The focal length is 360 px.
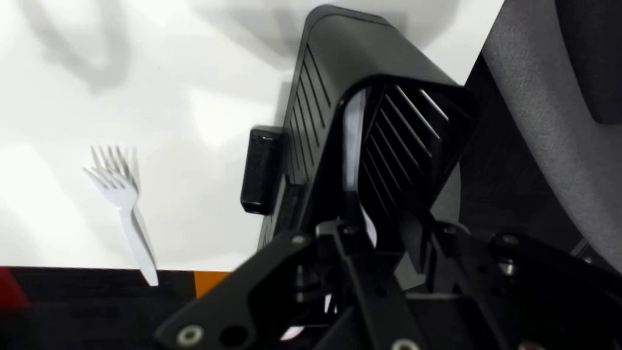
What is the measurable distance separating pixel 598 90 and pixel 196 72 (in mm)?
615

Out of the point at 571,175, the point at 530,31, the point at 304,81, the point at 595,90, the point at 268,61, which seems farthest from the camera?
the point at 595,90

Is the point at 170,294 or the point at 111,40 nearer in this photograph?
the point at 111,40

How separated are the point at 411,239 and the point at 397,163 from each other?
6.3cm

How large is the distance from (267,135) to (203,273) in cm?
126.8

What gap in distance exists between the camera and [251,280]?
0.10 meters

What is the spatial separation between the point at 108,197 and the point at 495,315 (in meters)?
0.28

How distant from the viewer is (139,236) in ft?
0.98

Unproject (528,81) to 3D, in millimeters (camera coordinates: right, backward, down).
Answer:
(261, -433, -115)

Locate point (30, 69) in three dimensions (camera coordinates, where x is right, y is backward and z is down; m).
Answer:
(-0.169, -0.213, -0.064)

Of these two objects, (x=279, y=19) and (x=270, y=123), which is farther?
(x=270, y=123)

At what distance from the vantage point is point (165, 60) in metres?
0.22

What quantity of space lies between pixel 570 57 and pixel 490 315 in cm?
58.3

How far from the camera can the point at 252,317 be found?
8.9 centimetres

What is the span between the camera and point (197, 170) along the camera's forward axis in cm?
27.3

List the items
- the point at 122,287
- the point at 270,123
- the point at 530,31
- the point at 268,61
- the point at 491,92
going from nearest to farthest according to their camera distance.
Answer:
the point at 268,61, the point at 270,123, the point at 530,31, the point at 491,92, the point at 122,287

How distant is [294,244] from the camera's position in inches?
4.57

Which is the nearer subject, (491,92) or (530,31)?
(530,31)

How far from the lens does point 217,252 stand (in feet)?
1.09

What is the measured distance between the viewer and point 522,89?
437 millimetres

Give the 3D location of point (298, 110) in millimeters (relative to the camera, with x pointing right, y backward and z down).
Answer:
(-9, -205, -38)

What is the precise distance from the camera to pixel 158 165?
26.5cm

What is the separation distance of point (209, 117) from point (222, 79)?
0.03m
